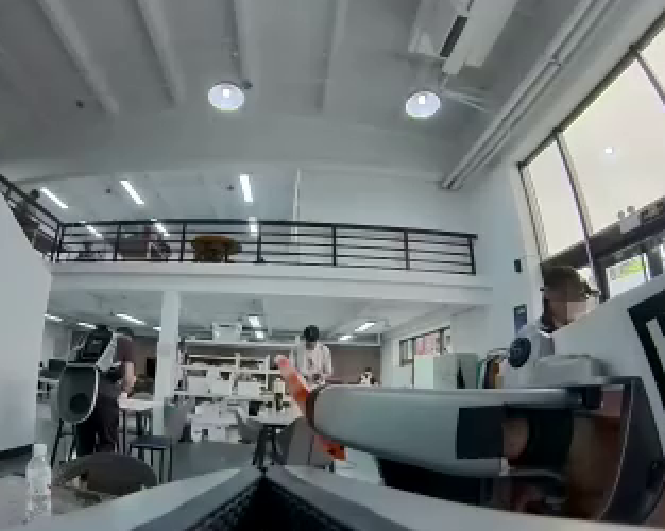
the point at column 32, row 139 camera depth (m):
4.79
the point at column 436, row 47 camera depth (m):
3.80
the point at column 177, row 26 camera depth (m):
4.15
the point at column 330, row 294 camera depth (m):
5.15
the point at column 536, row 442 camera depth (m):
0.11
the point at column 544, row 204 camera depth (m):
4.94
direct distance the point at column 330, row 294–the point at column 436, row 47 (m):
3.75
